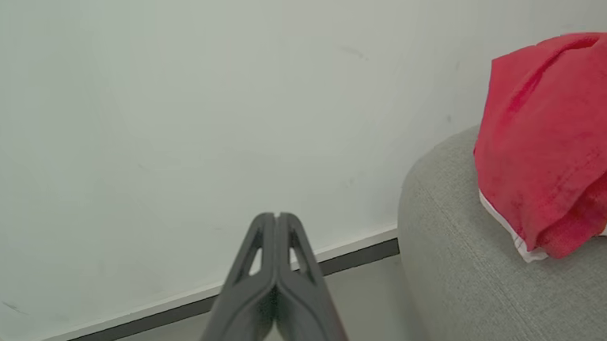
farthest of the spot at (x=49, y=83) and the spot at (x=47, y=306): spot at (x=47, y=306)
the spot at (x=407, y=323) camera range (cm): 66
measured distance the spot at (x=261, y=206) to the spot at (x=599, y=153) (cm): 59
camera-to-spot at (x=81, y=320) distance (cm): 85
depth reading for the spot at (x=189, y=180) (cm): 73
